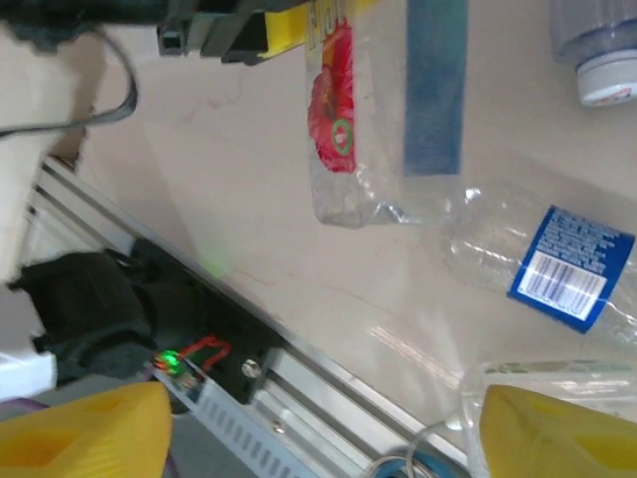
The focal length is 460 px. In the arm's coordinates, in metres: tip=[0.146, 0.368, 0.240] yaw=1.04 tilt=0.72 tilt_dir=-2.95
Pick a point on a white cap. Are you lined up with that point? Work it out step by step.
White cap: pixel (615, 78)
Going straight down, the gripper lands at: (506, 313)
Gap right in the picture ≈ 0.060 m
Gap up in the picture ≈ 0.122 m
Picture right, in the arm's axes = (cos(yaw), sin(yaw)) = (cos(1.04), sin(1.04)) = (0.506, 0.862)
Picture up, in the arm's axes = (-sin(yaw), cos(yaw)) = (-0.862, 0.506)
Move = gap right · picture right + gap up · picture up = 0.060 · (0.506, 0.862) + 0.122 · (-0.862, 0.506) = (-0.075, 0.113) m
Goal = tip + move = (0.146, 0.368) + (-0.075, 0.113) = (0.071, 0.481) m
Distance to move = √((-0.075)² + 0.113²) = 0.136 m
Lined up (within 0.02 m)? 0.136 ≥ 0.02, so no
